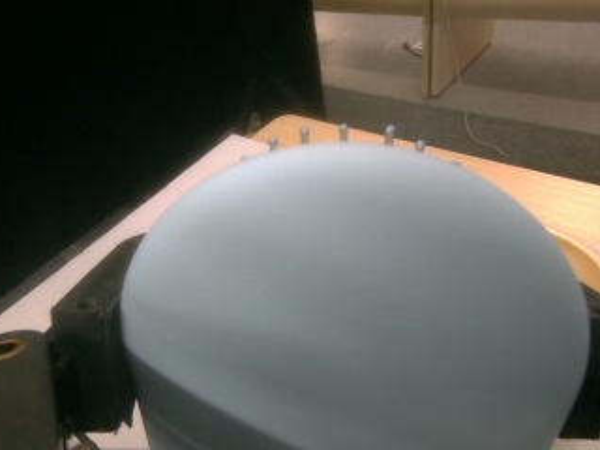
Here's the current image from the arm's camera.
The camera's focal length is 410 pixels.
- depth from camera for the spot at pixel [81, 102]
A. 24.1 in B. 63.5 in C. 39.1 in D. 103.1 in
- C.
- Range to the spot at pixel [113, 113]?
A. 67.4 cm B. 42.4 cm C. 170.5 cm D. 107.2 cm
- D.
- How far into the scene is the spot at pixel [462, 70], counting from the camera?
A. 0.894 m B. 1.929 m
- B.
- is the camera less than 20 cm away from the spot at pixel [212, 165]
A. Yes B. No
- B.
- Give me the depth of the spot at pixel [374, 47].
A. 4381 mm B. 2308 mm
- B.
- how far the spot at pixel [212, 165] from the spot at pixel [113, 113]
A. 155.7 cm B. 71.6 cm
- B.
